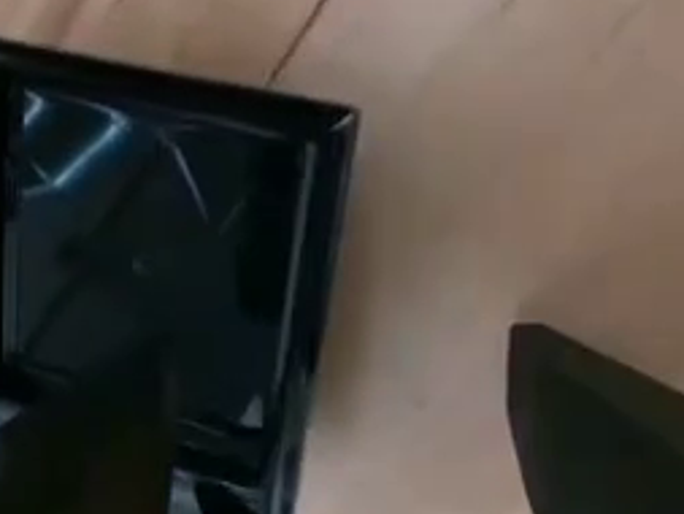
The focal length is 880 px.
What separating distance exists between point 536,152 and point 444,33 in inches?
0.70

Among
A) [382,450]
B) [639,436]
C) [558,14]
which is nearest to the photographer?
[639,436]

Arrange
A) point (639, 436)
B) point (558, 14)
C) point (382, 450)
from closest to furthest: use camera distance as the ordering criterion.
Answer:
point (639, 436)
point (558, 14)
point (382, 450)

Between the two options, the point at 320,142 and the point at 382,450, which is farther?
the point at 382,450

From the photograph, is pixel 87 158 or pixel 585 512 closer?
pixel 585 512

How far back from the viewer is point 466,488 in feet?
0.401

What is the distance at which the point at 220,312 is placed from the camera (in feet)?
0.392

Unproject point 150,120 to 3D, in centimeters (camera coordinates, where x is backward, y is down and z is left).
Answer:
(-11.2, -1.8, 2.5)

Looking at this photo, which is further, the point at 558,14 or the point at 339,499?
the point at 339,499

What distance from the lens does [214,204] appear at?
0.376ft

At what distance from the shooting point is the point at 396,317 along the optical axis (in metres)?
0.117

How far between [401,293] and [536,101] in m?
0.030

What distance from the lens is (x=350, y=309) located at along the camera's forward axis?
0.119m

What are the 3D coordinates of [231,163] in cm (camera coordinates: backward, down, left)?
(-11.2, -1.2, 1.4)

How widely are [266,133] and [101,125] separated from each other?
2.7 centimetres

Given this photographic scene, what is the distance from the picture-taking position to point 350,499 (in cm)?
12.8

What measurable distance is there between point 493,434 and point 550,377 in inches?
1.11

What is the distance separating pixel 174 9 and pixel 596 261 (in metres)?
0.062

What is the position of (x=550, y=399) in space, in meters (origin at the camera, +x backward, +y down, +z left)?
(-0.093, 0.015, -0.021)

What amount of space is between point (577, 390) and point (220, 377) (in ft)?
0.175

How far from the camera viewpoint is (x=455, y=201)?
110 millimetres

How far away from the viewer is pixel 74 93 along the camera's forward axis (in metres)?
0.111

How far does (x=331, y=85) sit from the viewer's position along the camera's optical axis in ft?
0.360
